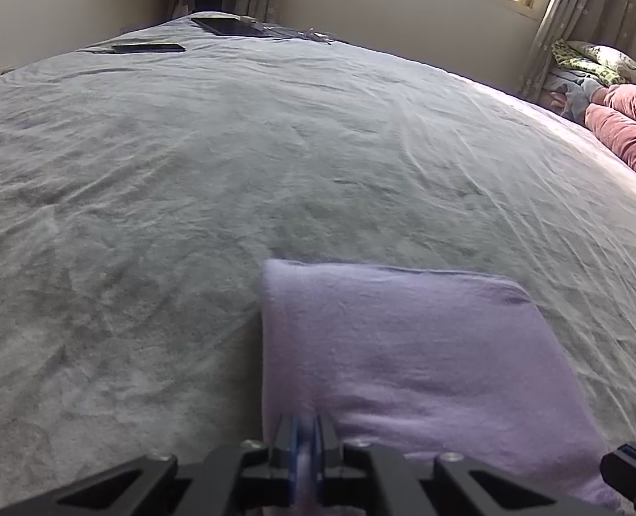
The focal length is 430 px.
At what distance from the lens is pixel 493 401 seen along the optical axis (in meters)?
0.186

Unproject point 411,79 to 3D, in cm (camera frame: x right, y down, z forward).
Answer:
(23.1, -44.9, 97.8)

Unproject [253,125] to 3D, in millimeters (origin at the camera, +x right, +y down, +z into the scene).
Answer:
(-72, -153, 468)

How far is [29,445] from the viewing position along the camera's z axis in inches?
5.40

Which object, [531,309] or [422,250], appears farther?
[422,250]

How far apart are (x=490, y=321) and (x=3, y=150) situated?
46.0 centimetres

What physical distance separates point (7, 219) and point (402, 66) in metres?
1.159

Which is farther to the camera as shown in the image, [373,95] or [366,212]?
[373,95]

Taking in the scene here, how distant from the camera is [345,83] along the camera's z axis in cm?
76.6

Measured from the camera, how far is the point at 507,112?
38.83 inches

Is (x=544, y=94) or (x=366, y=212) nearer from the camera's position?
(x=366, y=212)

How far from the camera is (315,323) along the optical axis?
194mm

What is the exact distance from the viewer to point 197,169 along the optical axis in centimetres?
35.4

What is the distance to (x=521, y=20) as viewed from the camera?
6.638 feet

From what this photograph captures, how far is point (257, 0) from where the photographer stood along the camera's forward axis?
2081mm

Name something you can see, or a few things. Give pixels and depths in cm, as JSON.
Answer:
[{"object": "folded purple cloth", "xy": [414, 368], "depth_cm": 19.1}, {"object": "grey bed", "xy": [140, 209], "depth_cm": 28.9}]

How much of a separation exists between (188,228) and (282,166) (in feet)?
0.448

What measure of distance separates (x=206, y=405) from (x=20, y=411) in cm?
9.0
